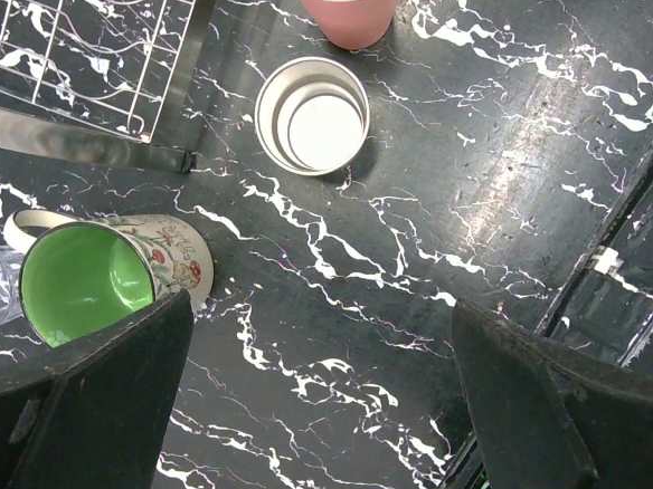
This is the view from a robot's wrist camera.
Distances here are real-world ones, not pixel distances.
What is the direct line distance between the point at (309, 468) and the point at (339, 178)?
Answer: around 27.3 centimeters
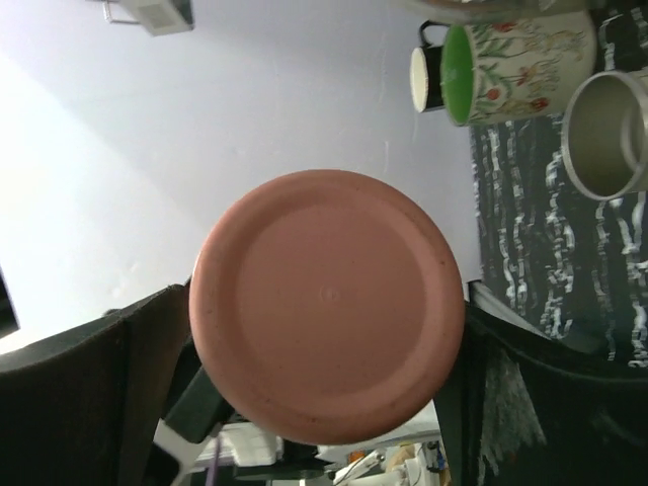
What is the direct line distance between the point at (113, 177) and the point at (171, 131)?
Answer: around 14.4 centimeters
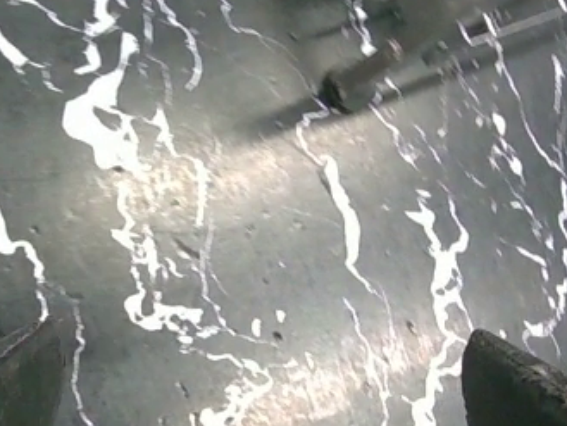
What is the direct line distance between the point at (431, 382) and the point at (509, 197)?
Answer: around 9.7 centimeters
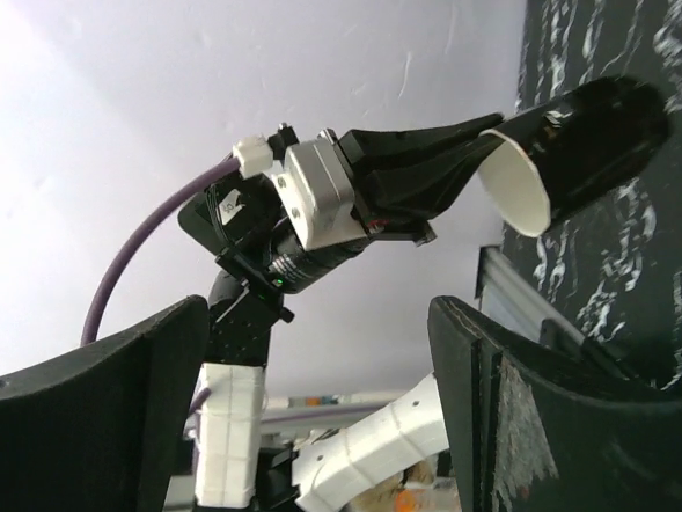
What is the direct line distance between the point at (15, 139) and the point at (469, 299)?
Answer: around 72.1 centimeters
